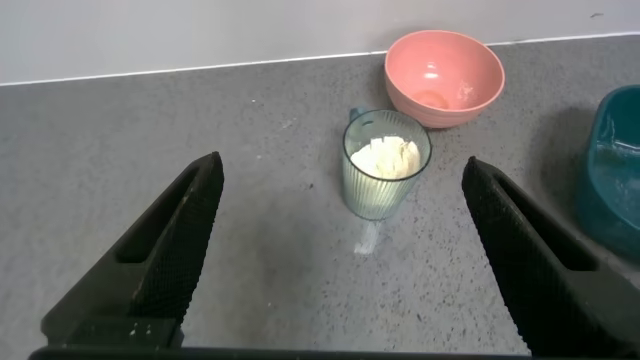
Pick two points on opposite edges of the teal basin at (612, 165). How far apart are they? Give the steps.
Physical size ≈ 16.8 cm
Edge pixels: (607, 95), (607, 247)
Size in the image = 247 - 95 = 152 px
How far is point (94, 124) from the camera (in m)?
0.469
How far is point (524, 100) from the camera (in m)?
0.468
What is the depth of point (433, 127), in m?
0.417
